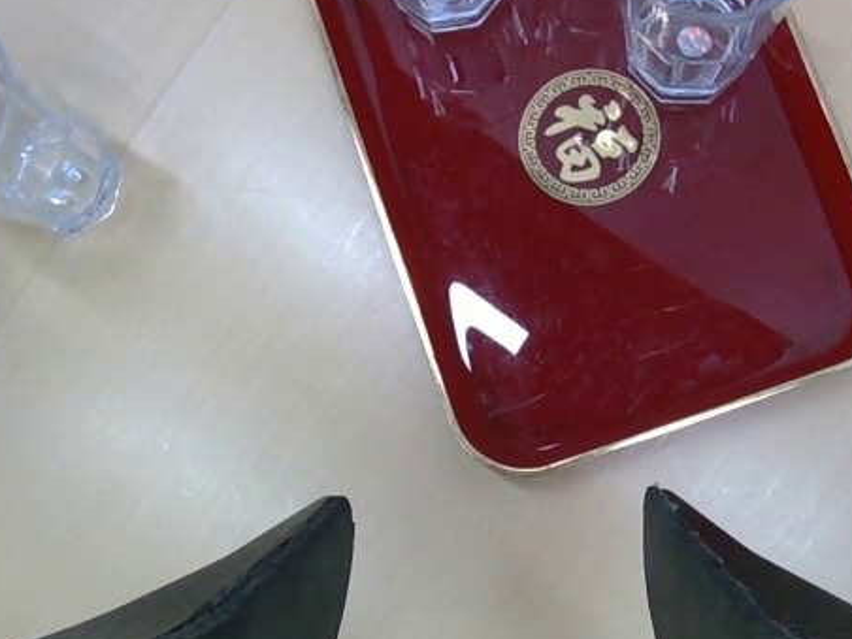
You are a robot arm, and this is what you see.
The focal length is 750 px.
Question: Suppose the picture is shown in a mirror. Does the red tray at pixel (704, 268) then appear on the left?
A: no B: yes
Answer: B

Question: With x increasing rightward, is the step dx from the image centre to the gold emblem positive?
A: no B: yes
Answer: B

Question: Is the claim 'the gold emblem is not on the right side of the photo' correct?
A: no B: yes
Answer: A

